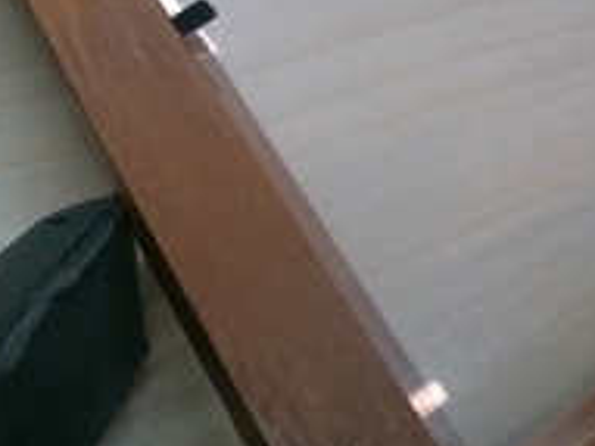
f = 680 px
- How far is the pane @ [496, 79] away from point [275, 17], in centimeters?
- 5.8 centimeters
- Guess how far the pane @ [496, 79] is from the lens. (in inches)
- I'd estimate 6.5 inches.
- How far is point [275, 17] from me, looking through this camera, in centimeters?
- Approximately 14.7 centimeters.
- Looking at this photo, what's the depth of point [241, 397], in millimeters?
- It's about 72 millimeters away.
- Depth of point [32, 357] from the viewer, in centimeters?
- It's 6.6 centimeters away.
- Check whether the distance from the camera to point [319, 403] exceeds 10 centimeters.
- no
